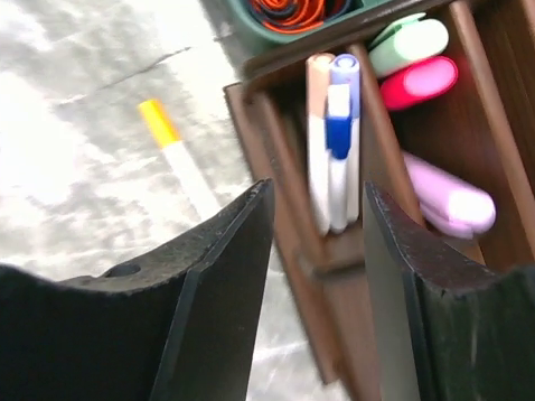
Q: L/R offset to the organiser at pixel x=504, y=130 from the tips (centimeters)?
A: Right 7.7 cm
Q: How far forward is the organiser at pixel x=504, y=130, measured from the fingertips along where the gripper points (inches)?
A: 1.5 in
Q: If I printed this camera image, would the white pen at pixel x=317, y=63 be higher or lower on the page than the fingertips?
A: Higher
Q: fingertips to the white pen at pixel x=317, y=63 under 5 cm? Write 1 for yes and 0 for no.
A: 0
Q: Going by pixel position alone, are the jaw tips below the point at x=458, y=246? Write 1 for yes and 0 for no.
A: 0
